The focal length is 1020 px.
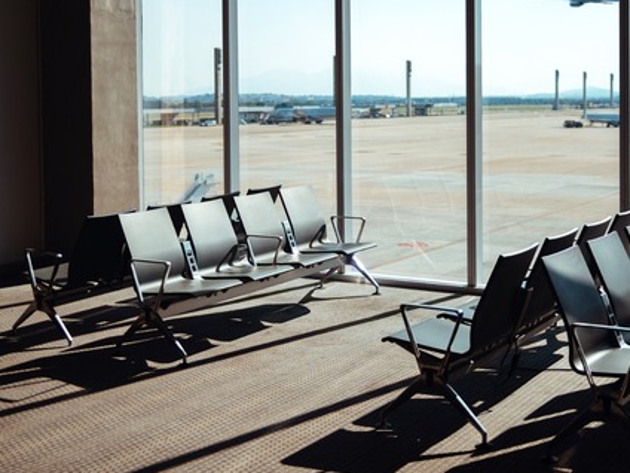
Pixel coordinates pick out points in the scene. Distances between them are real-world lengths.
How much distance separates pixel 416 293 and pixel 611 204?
5.95 feet

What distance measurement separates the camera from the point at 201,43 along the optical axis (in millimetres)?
10393

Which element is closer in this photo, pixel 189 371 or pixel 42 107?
pixel 189 371

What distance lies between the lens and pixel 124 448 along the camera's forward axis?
4.94 metres

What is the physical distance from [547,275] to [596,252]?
0.58 meters

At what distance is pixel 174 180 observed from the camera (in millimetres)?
10688

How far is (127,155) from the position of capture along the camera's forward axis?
10.5 metres

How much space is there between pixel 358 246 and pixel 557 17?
252cm

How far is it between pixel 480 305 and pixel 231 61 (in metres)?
5.92

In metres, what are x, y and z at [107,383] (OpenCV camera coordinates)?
(-1.21, 0.86, 6.15)

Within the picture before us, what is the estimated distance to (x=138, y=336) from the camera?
7309mm

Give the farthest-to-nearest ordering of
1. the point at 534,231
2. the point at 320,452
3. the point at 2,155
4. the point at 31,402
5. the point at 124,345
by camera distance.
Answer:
1. the point at 2,155
2. the point at 534,231
3. the point at 124,345
4. the point at 31,402
5. the point at 320,452

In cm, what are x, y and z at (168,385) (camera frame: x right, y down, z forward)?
(-84, 87, 605)

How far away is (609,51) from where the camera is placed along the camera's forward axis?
814cm

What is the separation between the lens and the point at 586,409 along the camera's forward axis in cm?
460

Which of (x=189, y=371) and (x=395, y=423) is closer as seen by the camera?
(x=395, y=423)

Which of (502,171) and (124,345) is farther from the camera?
(502,171)

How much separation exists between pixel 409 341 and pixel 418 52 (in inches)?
178

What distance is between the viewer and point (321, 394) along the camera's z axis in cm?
577

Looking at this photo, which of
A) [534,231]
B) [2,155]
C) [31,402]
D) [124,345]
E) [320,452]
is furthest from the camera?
[2,155]

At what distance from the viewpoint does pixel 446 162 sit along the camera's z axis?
354 inches

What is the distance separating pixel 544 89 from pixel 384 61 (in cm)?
160

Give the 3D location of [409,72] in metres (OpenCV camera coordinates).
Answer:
(0.85, -1.49, 9.18)
